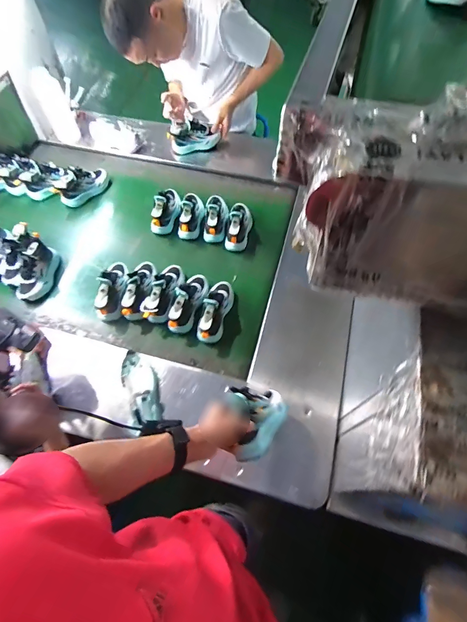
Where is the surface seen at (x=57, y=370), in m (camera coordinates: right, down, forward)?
(-0.490, 0.165, 0.922)

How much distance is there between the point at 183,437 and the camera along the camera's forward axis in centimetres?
51.2

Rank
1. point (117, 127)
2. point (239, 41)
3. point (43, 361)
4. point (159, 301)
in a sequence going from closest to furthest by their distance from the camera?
1. point (43, 361)
2. point (159, 301)
3. point (239, 41)
4. point (117, 127)

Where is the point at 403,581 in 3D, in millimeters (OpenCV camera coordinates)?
(560, 891, 1088)

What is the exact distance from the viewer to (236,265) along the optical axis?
3.570ft

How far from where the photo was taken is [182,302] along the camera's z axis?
921 millimetres

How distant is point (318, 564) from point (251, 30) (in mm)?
1962

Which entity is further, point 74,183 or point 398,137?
point 74,183

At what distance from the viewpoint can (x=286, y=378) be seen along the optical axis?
0.869m

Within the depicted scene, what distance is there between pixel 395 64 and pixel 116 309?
0.851 metres

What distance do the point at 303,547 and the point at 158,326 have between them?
108.5cm

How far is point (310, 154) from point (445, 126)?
13.7 cm

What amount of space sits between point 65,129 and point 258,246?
0.987 meters

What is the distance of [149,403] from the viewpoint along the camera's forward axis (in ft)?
2.693

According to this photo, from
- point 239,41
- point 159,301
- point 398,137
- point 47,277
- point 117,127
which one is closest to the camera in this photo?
point 398,137

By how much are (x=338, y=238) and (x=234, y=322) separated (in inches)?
23.51

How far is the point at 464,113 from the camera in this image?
1.043 feet

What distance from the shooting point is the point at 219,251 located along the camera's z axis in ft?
3.664

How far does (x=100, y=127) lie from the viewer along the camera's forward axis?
1337mm

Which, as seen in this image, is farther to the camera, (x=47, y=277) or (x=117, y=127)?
(x=117, y=127)

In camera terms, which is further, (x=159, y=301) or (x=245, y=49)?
(x=245, y=49)

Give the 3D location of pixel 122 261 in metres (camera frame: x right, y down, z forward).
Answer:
(-0.372, -0.168, 1.110)

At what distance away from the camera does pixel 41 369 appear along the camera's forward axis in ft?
2.479
